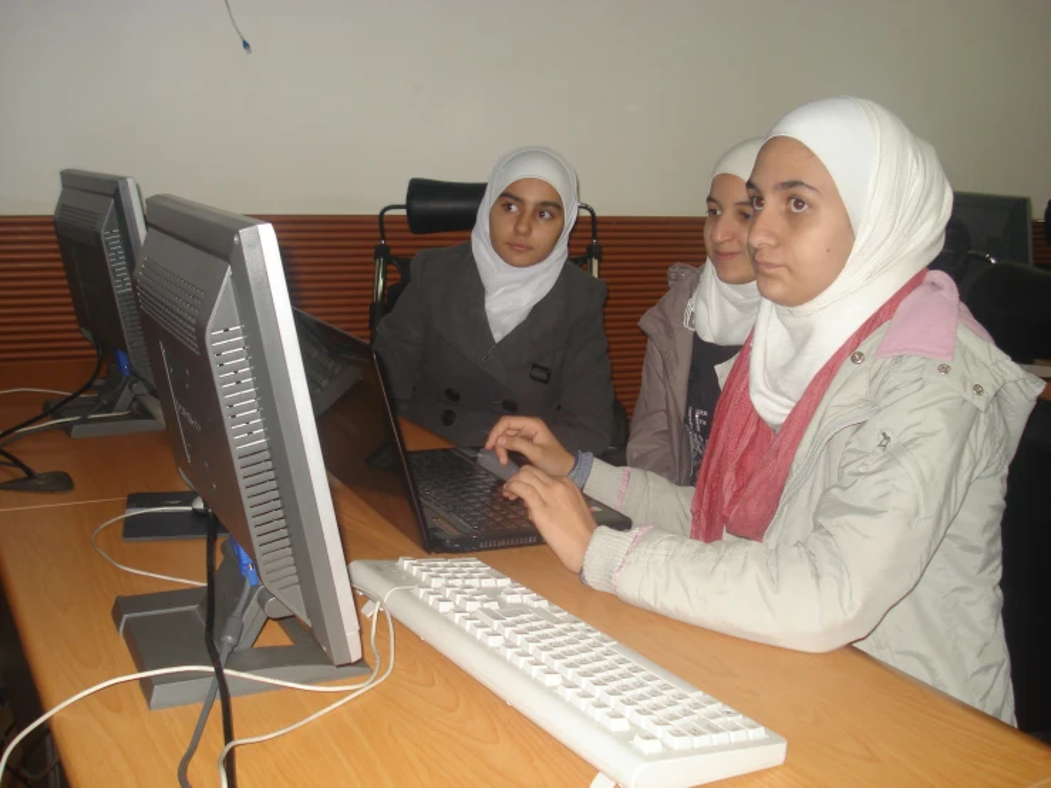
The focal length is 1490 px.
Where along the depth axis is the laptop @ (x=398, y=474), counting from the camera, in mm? roughly 1288 mm
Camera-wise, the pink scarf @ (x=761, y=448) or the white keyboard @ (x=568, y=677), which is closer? the white keyboard
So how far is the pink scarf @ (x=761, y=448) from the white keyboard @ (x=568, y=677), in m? roughly 0.486 m
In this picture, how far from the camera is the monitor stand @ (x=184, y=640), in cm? roughly 112.7 cm
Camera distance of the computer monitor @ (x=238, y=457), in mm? roughly 988 mm
